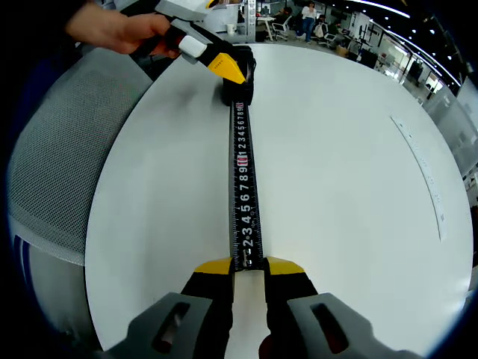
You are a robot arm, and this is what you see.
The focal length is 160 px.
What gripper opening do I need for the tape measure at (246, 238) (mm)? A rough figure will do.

~24 millimeters

